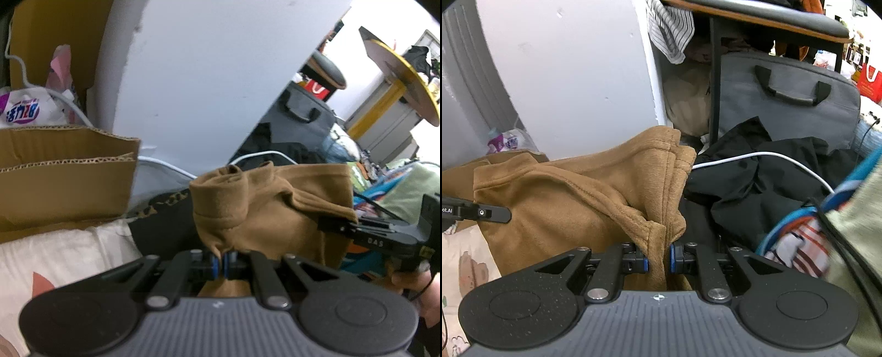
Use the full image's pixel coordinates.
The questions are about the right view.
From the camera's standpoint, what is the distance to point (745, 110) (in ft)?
1.392

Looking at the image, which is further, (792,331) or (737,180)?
(737,180)

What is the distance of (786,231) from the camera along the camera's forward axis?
134 millimetres

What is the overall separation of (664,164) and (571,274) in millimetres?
84

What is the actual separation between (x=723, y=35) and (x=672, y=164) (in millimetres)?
331

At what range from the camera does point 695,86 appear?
50.7 cm

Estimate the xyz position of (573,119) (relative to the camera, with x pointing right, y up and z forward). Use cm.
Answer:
(-13.7, 10.6, 28.8)

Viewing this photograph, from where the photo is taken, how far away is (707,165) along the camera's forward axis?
405 millimetres

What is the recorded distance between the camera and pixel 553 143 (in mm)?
319

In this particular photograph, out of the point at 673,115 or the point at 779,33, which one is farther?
the point at 673,115

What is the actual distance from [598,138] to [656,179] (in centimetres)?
23.1

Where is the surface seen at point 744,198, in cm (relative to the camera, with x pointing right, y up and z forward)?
(14.7, -2.0, 34.4)

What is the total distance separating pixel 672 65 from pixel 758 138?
34.1cm

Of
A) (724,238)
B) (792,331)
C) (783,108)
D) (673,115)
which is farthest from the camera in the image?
(673,115)

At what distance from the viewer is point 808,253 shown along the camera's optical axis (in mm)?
101

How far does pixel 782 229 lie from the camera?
14.0 cm

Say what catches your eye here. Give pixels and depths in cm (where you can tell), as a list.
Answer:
- brown fleece garment (573, 208)
- pale green blanket (866, 224)
- dark chair seat (758, 13)
- grey carry bag (788, 101): 36.4 cm
- white cable (762, 154)

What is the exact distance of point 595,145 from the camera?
328 mm
